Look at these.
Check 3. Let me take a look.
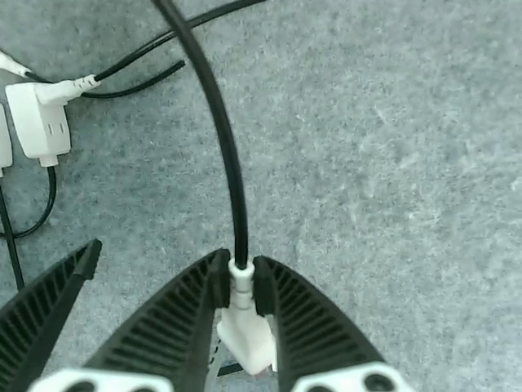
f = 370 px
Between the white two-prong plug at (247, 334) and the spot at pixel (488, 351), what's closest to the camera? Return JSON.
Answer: {"estimate": "white two-prong plug at (247, 334)"}
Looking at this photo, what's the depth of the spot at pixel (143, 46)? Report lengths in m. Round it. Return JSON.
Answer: {"estimate_m": 0.26}
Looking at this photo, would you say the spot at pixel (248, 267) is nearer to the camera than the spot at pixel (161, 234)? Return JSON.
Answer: {"estimate": true}
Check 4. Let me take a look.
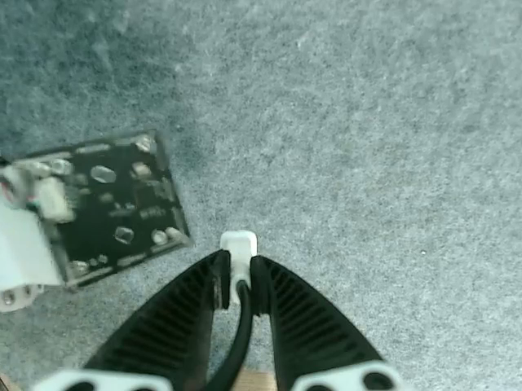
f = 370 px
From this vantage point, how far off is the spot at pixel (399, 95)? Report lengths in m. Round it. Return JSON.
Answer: {"estimate_m": 0.19}
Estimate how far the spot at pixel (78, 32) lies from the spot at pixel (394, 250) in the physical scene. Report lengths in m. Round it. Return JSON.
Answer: {"estimate_m": 0.20}
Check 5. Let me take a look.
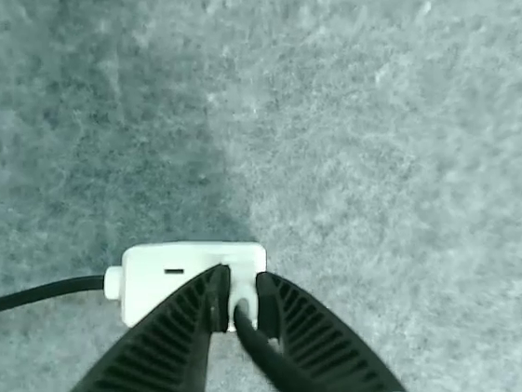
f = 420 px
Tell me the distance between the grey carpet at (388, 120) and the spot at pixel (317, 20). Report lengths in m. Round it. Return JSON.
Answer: {"estimate_m": 0.05}
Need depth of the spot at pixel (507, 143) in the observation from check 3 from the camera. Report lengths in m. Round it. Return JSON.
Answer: {"estimate_m": 0.22}
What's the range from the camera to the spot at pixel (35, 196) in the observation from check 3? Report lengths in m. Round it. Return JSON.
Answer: {"estimate_m": 0.29}
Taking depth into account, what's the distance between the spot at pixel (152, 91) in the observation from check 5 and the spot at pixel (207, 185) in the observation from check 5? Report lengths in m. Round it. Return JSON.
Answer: {"estimate_m": 0.04}
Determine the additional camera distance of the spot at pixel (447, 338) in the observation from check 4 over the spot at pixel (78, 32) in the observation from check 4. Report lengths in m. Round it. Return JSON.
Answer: {"estimate_m": 0.05}
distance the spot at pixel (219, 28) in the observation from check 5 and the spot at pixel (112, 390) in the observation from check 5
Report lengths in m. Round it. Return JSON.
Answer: {"estimate_m": 0.14}
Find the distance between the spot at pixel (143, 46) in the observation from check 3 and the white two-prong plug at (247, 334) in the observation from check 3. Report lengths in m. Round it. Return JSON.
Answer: {"estimate_m": 0.22}
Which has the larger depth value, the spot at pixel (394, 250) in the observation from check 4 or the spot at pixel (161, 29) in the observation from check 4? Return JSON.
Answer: {"estimate": "spot at pixel (394, 250) in the observation from check 4"}
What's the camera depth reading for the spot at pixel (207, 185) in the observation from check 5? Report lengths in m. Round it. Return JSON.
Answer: {"estimate_m": 0.18}
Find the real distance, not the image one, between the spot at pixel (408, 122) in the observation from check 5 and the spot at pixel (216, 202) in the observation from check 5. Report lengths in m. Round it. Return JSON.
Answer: {"estimate_m": 0.09}
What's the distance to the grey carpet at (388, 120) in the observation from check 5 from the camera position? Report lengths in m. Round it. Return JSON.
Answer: {"estimate_m": 0.18}
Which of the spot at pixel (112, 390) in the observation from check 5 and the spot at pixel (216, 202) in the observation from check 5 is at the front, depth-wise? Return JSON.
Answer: {"estimate": "spot at pixel (112, 390) in the observation from check 5"}
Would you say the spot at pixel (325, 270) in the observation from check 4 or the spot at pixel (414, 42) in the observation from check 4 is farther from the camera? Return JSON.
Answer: {"estimate": "spot at pixel (325, 270) in the observation from check 4"}
